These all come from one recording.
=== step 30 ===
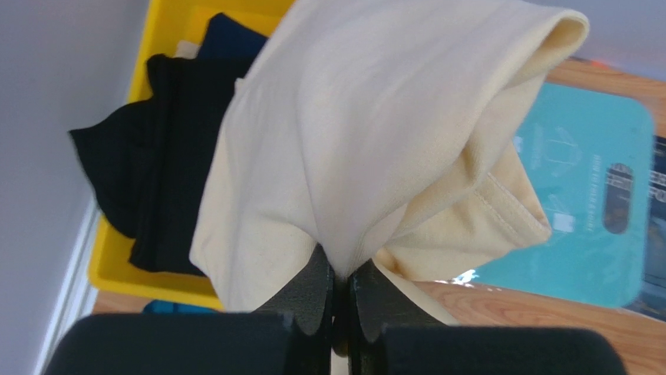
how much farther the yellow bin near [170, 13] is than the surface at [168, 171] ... 7.5 cm
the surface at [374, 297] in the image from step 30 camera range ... 8.6 cm
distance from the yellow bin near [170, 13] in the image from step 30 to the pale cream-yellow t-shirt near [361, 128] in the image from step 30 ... 44.5 cm
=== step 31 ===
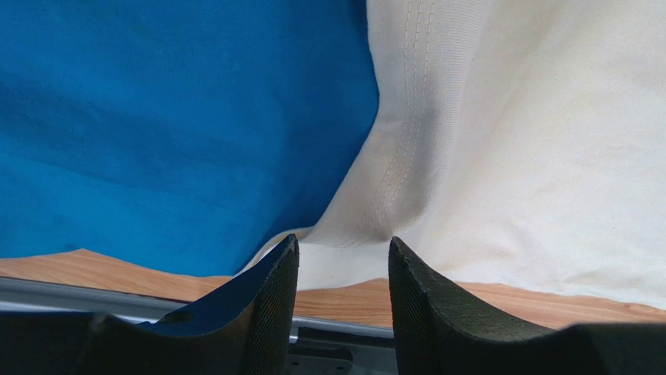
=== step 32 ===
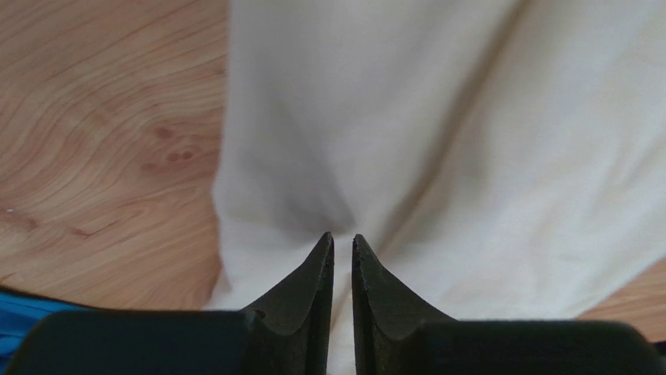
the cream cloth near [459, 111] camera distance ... 12.8 cm
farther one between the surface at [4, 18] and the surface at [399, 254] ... the surface at [399, 254]
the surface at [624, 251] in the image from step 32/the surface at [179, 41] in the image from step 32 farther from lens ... the surface at [624, 251] in the image from step 32
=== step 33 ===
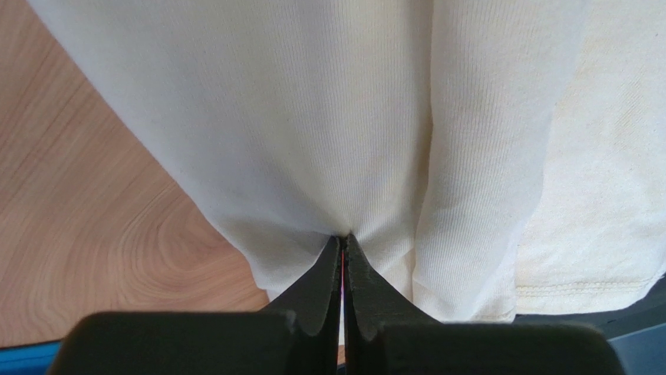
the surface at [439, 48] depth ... 9.0 cm
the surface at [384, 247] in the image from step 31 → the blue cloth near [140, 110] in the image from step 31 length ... 12.5 cm
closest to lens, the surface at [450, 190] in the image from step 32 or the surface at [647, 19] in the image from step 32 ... the surface at [647, 19] in the image from step 32
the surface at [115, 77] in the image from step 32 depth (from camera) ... 12.2 cm
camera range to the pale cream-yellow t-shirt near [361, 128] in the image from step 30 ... 12.1 cm
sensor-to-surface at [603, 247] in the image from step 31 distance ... 24.9 cm
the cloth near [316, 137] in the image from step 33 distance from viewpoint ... 10.6 cm
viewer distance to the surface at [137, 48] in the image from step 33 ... 8.5 cm
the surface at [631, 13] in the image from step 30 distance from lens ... 39.1 cm
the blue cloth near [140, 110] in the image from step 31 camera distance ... 15.2 cm
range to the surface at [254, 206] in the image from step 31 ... 17.8 cm
